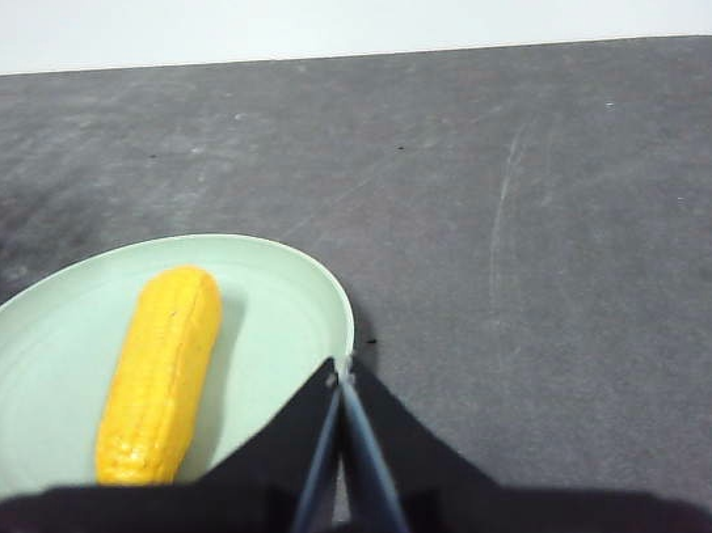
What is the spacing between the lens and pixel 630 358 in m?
0.292

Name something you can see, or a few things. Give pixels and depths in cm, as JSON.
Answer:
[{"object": "corn", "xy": [163, 369], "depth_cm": 25.5}]

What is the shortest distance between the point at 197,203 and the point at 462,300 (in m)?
0.233

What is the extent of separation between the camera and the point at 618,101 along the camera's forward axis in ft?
1.830

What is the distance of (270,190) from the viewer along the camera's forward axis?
1.544 feet

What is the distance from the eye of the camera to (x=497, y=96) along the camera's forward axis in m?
0.597

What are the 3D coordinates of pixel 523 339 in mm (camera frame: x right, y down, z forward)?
(87, 38, 308)

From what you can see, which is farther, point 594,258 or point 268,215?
point 268,215

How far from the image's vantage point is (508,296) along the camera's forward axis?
13.29 inches

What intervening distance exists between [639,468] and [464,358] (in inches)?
3.52

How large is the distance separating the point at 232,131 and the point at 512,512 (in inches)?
22.16

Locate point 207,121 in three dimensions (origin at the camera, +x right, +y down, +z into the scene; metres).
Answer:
(-0.154, -0.151, 0.608)

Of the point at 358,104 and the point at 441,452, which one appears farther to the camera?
the point at 358,104

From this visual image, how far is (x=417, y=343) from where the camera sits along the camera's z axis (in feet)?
1.023

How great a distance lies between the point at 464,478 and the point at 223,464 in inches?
1.34

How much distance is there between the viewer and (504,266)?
0.362m

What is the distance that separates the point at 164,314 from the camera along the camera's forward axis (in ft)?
0.925

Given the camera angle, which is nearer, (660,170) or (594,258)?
(594,258)
